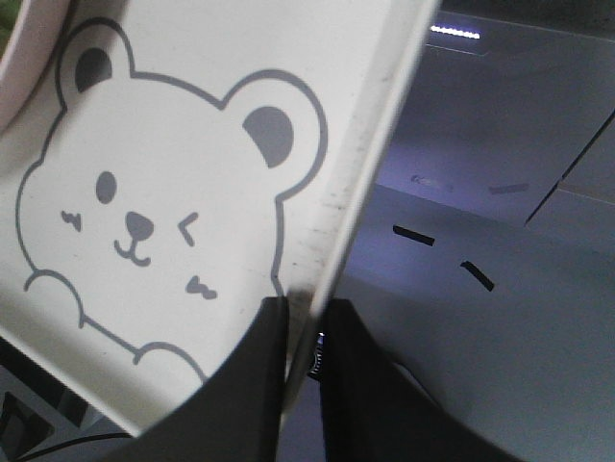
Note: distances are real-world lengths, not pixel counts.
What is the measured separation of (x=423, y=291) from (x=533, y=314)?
0.747 feet

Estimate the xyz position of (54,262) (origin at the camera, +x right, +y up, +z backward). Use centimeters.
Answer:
(-8.5, -1.6, -15.9)

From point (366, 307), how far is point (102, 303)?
3.316ft

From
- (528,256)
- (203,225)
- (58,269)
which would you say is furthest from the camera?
(528,256)

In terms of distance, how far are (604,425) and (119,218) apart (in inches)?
44.10

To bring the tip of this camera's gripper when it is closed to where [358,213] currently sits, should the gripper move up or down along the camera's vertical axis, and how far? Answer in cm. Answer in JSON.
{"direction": "up", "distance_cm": 3.0}

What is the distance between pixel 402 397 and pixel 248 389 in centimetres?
2.4

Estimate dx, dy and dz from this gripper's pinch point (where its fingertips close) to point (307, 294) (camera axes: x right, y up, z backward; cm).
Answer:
(0.0, 1.0, -0.1)

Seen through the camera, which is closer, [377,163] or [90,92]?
[377,163]

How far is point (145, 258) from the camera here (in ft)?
0.470

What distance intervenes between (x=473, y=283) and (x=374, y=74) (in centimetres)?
99.8

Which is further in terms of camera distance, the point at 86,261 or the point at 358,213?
the point at 86,261

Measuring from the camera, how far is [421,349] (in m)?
1.069

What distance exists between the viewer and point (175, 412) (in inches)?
2.72

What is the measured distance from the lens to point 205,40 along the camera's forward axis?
0.433ft

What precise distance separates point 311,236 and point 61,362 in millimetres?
93

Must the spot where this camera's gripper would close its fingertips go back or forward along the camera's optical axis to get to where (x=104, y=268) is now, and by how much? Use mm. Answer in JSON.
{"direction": "forward", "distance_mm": 30}

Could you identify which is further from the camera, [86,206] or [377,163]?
[86,206]

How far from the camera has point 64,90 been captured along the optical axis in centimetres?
15.3

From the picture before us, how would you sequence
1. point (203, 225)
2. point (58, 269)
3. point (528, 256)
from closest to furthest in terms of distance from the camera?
point (203, 225)
point (58, 269)
point (528, 256)

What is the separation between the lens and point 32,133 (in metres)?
0.160

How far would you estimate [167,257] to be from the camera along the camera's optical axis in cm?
14.0

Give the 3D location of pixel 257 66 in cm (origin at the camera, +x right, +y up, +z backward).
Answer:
(-1.4, 3.9, -12.6)

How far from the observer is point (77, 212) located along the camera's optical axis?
0.154m

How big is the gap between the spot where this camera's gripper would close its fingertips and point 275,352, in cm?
3.3

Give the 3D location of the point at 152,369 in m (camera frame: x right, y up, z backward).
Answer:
(-0.047, -0.047, -0.143)

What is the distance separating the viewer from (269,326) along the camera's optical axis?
9.8cm
